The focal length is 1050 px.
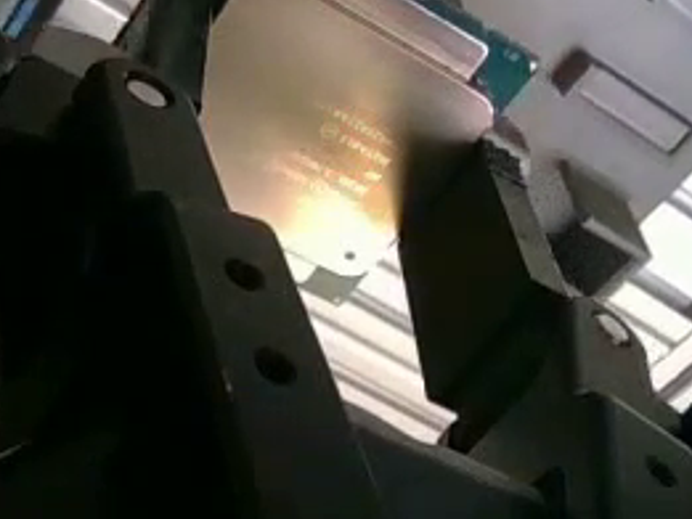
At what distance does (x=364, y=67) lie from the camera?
0.14 metres

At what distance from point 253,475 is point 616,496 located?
35 mm

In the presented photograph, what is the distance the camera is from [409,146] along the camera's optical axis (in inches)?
5.84

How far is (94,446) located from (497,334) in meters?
0.06

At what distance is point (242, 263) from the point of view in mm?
88

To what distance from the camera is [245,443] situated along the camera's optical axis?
0.233ft

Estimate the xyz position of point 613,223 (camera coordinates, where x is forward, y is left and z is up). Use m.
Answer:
(0.401, -0.101, 0.014)

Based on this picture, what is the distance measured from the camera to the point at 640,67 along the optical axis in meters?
0.40

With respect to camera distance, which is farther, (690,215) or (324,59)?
(690,215)

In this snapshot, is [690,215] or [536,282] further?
[690,215]

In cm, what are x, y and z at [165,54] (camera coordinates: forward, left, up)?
(12.3, 2.2, 2.5)

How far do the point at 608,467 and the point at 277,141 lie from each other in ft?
0.23

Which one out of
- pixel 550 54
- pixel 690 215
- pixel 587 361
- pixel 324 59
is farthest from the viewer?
pixel 690 215

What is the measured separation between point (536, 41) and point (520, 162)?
0.25 m

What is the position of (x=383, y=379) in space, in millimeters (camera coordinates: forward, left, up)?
(497, -17, -55)

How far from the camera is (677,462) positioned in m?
0.10

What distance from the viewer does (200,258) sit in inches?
3.35

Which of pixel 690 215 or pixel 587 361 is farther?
pixel 690 215

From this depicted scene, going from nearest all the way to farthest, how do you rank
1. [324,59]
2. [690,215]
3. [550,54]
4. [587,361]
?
[587,361]
[324,59]
[550,54]
[690,215]

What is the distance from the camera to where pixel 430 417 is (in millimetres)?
513

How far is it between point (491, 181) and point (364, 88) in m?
0.02

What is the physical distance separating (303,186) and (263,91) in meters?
0.02

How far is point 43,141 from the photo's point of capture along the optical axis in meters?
0.10
